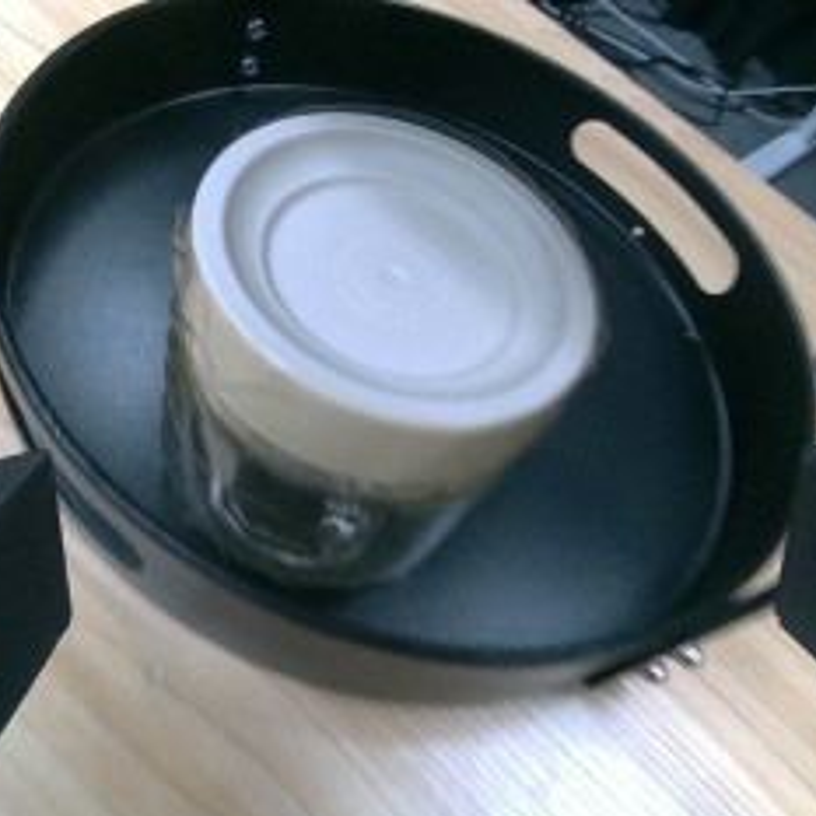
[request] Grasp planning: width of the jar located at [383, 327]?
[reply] 10 cm
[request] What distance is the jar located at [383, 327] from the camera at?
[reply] 14 cm
